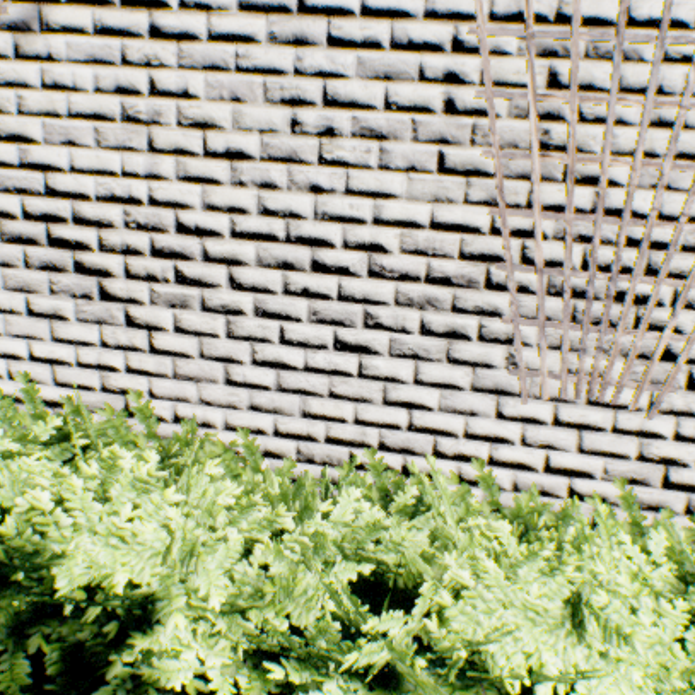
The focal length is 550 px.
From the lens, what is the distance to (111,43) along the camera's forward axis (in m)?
2.32

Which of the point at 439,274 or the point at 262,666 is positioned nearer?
the point at 262,666

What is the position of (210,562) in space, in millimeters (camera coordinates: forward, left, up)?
(2017, 509, -794)

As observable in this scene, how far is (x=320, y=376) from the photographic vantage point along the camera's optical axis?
2572mm

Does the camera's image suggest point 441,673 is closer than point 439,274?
Yes

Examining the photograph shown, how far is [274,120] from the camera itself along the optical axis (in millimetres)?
2325

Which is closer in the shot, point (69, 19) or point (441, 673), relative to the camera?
point (441, 673)

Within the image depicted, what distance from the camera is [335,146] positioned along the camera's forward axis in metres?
2.32

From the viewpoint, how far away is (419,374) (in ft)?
8.27

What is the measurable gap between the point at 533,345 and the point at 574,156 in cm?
80

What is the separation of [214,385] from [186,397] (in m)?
0.16

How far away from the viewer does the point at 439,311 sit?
8.02ft

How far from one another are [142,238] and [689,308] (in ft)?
7.91

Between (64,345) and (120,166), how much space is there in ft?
3.05

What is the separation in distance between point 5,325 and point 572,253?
8.86ft

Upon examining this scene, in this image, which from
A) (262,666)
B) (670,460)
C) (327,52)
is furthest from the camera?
(670,460)

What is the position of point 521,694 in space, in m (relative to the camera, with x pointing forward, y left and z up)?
(2.04, -0.63, -1.27)

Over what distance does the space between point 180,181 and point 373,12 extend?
1.08m

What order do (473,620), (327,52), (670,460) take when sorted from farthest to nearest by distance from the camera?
(670,460) → (327,52) → (473,620)

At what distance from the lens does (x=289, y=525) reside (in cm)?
210

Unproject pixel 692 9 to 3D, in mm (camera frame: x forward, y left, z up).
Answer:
(2081, -1294, 1274)

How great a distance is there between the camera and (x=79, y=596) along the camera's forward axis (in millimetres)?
1912

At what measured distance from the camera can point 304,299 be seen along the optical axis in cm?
249
